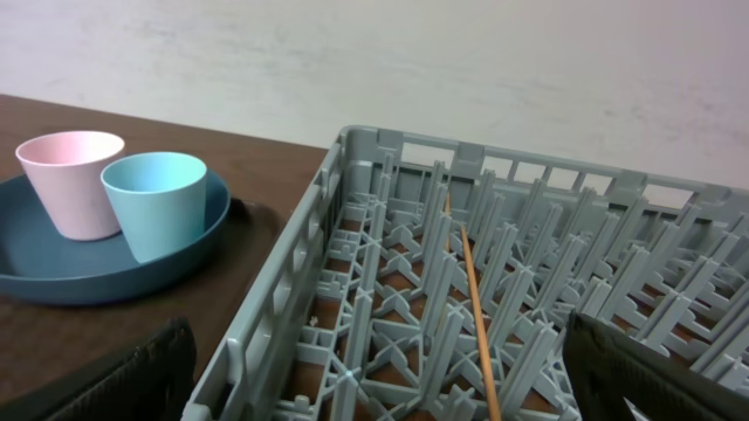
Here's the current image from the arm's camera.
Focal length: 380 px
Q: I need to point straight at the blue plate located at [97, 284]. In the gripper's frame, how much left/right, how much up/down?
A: left: 18.9 cm, down: 8.4 cm
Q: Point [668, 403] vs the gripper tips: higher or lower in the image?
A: lower
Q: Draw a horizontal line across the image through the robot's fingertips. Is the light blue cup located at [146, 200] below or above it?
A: above
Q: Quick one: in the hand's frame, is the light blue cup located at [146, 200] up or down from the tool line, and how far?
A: down: 3.9 cm
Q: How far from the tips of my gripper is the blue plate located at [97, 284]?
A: approx. 25.0 cm
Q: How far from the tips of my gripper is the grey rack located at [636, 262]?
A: approx. 31.2 cm
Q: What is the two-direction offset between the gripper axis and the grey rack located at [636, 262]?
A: right: 22.0 cm, down: 10.0 cm
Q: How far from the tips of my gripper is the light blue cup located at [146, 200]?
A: approx. 25.0 cm
